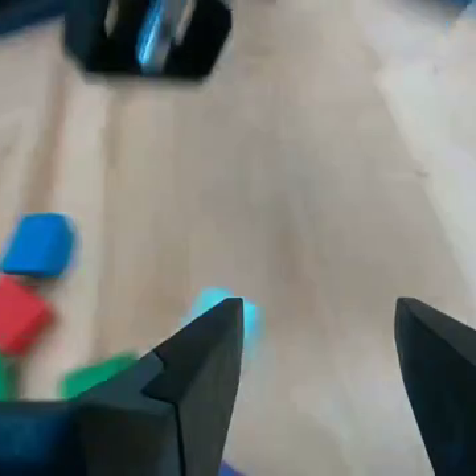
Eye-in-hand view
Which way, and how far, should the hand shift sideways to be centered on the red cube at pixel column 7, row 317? It's 154mm to the left.
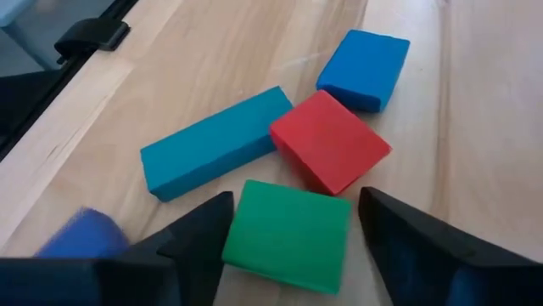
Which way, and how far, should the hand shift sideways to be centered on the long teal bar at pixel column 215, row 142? It's 33mm to the left.
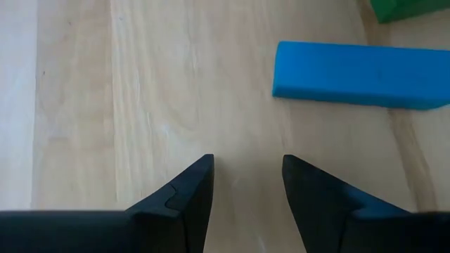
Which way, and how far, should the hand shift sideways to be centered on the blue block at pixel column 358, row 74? It's 49mm to the right.
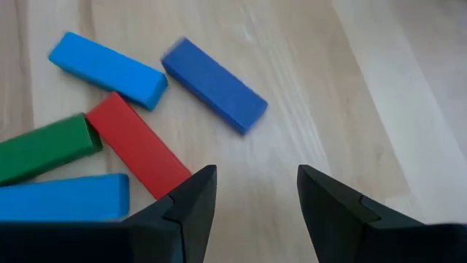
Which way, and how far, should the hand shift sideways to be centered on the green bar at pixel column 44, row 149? It's 125mm to the left.
